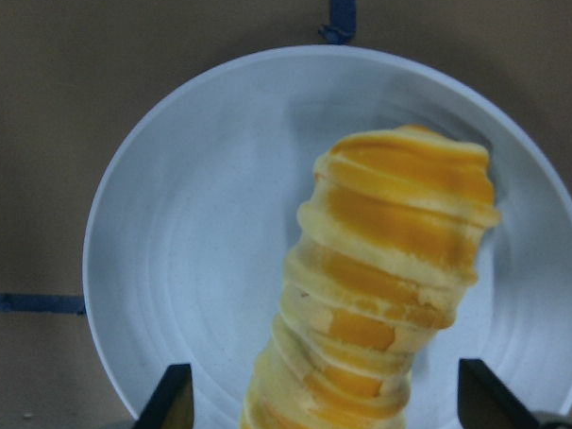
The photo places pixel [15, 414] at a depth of 0.261 m.
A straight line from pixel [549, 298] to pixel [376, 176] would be 0.084 m long.
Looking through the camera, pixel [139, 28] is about 0.190 m away.
